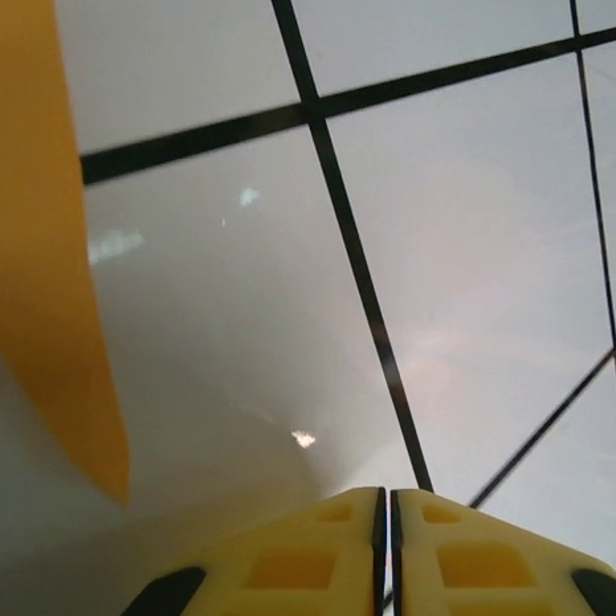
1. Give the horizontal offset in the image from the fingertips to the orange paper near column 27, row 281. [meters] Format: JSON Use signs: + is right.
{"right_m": -0.046}
